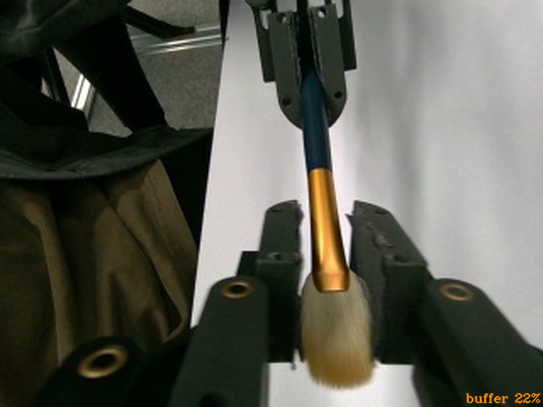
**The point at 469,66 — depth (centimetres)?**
That's 20.2 centimeters.

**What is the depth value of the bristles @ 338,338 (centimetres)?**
The depth is 7.2 centimeters.

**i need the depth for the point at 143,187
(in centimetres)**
Somewhere near 35.0 centimeters.

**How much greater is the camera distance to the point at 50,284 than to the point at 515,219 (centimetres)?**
It's 9.5 centimeters farther away.

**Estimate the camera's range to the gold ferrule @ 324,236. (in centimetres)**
About 8.7 centimeters.

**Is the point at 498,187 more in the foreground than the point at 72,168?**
Yes

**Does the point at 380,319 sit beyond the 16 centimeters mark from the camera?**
No

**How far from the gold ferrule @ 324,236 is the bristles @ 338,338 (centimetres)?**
Looks like 2.4 centimeters.

